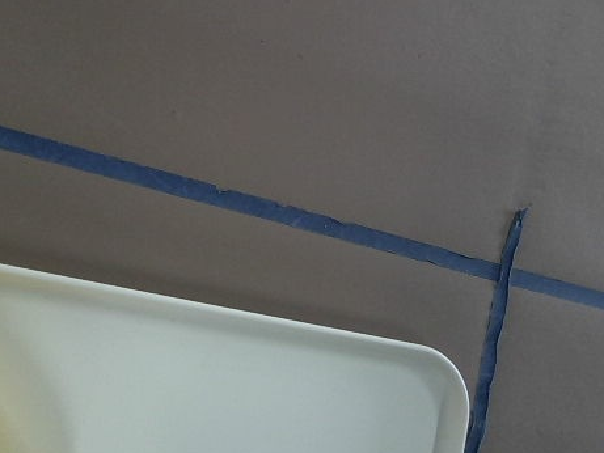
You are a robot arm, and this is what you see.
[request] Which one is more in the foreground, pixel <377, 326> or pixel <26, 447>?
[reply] pixel <26, 447>
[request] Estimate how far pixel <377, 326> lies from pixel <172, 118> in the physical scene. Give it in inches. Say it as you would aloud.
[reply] six inches
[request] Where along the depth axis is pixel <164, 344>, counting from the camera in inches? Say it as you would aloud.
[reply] eleven inches
